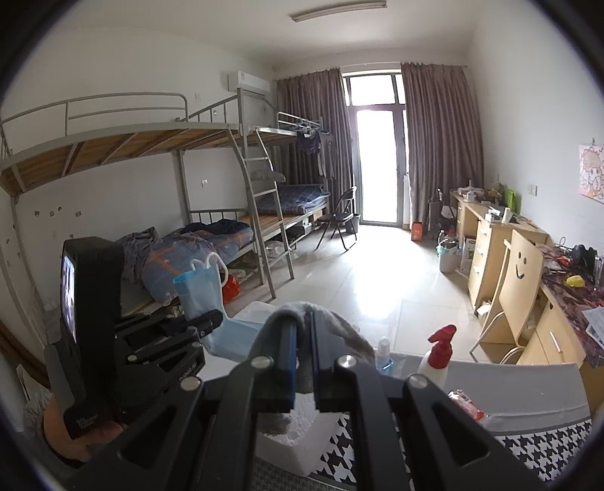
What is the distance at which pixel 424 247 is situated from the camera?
272.0cm

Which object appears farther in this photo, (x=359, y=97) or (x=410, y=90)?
(x=359, y=97)

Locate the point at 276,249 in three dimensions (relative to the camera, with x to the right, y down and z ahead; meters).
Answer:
(-0.270, -0.078, 2.371)

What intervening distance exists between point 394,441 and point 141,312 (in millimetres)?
1477

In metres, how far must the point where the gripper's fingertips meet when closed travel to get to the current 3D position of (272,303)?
1.845

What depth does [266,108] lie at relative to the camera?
10.691ft

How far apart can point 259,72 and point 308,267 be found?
3.292 m

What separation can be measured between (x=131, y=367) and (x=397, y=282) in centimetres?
221.5

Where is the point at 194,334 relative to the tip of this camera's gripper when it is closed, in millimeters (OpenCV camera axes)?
(-87, 25, 34)

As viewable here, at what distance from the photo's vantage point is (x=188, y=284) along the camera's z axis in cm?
17.9

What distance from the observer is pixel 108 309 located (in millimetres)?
79

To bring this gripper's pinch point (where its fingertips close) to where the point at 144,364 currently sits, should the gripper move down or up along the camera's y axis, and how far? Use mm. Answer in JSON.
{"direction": "down", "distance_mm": 33}

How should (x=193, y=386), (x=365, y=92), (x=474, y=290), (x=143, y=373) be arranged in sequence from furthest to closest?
1. (x=365, y=92)
2. (x=474, y=290)
3. (x=143, y=373)
4. (x=193, y=386)

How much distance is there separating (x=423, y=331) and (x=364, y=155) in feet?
9.384

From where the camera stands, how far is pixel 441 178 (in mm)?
2788

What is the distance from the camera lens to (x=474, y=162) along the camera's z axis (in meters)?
2.425

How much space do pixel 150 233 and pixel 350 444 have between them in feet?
7.015

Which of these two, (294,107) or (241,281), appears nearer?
(241,281)

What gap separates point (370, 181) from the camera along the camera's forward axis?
3450mm

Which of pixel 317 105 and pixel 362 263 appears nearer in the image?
pixel 362 263

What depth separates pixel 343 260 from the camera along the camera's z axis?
8.526 feet

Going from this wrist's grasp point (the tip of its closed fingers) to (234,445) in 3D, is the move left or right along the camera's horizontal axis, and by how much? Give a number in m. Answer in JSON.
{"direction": "left", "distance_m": 0.018}

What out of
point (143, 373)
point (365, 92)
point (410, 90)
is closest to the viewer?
point (143, 373)

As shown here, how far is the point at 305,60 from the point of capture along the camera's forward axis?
9.373ft

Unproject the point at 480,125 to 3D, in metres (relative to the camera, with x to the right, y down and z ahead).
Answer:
(2.552, -1.882, 2.153)

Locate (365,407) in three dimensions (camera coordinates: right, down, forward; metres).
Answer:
(0.018, 0.042, 0.053)

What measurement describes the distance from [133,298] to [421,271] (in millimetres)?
2547
